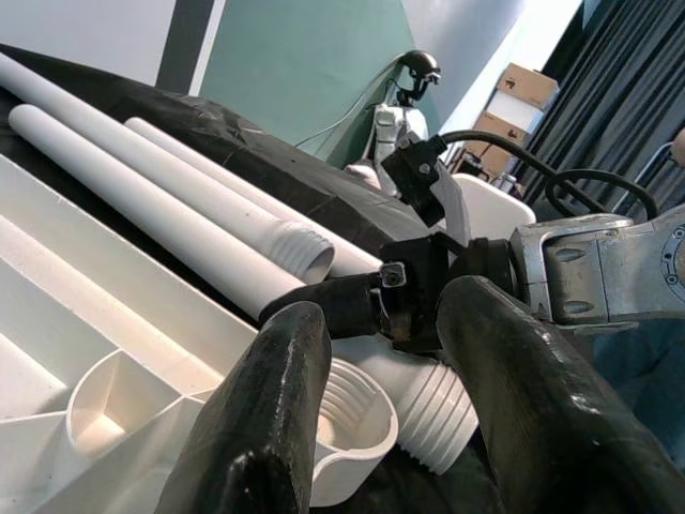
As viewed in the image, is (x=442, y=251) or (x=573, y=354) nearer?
(x=573, y=354)

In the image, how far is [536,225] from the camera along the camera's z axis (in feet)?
0.742

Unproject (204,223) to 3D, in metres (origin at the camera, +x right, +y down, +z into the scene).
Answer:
(-0.101, -0.021, 0.303)

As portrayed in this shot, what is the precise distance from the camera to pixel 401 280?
0.727 ft

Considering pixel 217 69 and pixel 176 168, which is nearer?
pixel 176 168

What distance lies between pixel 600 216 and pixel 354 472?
16.9cm

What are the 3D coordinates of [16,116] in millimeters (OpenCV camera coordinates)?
(-261, -107, 341)

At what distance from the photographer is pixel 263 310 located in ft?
0.848

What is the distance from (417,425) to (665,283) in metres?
0.129

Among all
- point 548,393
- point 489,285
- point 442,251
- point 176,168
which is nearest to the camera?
point 548,393

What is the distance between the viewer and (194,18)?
2.511ft

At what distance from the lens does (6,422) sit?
12.2cm

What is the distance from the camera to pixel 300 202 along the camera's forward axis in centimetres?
47.1

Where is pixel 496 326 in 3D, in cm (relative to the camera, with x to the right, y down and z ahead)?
(2.6, 1.3, 7.7)

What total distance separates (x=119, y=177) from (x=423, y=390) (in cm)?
26.0

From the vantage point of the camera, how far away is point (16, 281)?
0.178 meters

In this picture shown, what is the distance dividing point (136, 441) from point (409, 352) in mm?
136

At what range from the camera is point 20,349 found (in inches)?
6.88

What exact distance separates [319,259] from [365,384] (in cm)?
11.8

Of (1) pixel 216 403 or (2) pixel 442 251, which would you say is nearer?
(1) pixel 216 403

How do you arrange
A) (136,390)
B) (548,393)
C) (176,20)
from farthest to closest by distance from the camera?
(176,20)
(136,390)
(548,393)

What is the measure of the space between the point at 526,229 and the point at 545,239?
0.011 meters

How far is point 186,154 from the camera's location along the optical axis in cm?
40.2
